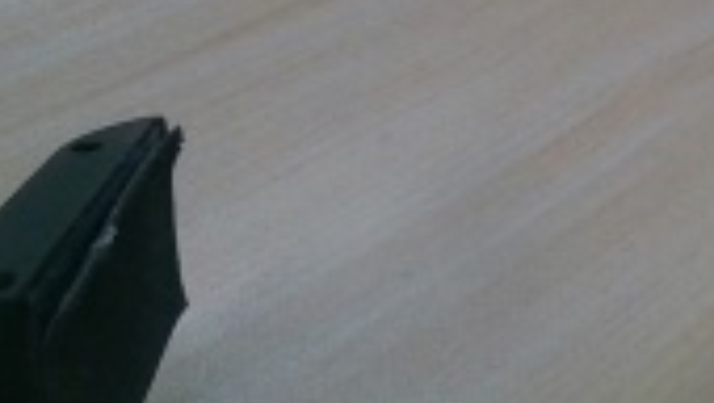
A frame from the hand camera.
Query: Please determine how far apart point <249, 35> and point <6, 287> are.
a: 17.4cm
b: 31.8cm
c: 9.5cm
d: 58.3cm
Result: c
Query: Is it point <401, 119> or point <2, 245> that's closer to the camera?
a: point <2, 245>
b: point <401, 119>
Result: a
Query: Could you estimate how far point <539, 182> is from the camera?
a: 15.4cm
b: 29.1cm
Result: a
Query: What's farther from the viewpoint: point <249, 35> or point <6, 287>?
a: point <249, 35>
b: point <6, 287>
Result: a
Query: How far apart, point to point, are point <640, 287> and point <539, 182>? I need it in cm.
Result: 2.3cm.
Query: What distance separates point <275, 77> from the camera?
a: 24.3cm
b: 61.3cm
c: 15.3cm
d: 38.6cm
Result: c
